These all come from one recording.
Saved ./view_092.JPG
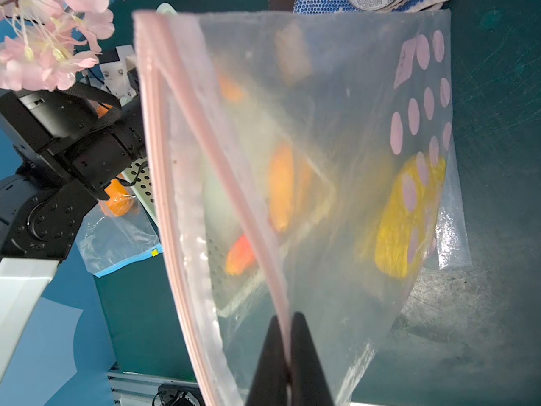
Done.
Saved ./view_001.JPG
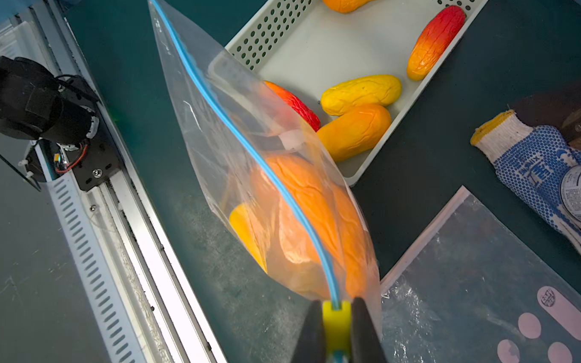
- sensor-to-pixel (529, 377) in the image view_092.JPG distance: 0.319 m
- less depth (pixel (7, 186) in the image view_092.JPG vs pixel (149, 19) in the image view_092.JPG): pixel (149, 19) in the image view_092.JPG
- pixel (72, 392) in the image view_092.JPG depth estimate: 0.739 m
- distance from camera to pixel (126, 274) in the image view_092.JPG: 0.682 m
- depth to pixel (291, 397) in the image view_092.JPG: 0.070 m
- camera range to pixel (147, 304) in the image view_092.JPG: 0.660 m
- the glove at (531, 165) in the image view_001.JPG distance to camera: 0.344 m
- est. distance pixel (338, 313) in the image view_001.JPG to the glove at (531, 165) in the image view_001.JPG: 0.407 m
